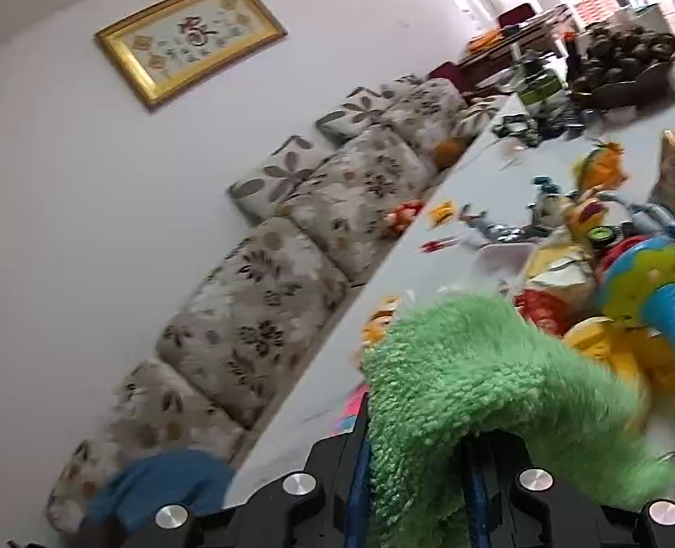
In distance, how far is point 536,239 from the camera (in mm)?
417

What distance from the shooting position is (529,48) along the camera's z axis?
8.579ft

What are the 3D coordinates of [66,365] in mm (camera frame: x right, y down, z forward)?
(-1054, 318, 1355)

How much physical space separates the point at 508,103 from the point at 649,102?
607 mm

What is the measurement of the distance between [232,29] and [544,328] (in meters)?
2.29

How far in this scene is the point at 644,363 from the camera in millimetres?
208

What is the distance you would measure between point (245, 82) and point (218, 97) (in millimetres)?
182

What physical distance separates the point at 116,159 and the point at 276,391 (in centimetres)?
117.5

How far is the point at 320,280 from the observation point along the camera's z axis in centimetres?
175.4

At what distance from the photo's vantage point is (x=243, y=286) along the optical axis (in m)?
1.59

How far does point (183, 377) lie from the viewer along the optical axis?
4.572 ft

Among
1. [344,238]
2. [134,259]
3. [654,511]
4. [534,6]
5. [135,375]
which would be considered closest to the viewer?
[654,511]

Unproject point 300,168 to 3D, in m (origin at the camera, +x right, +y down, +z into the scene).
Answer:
(-0.182, -0.494, 1.957)

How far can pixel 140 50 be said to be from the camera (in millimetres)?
1681

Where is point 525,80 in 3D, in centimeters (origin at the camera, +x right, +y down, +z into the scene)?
(34.1, -38.1, 69.8)

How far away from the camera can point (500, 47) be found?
2.73 meters

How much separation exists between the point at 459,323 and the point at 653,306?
175 millimetres

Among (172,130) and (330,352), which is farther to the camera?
(172,130)

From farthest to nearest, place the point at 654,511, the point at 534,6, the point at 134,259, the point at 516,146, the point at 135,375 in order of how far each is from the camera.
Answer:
the point at 534,6
the point at 134,259
the point at 135,375
the point at 516,146
the point at 654,511

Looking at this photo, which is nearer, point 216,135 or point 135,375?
point 135,375

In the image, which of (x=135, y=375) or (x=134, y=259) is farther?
(x=134, y=259)

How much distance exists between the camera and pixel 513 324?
10.3 cm

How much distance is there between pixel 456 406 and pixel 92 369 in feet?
5.50
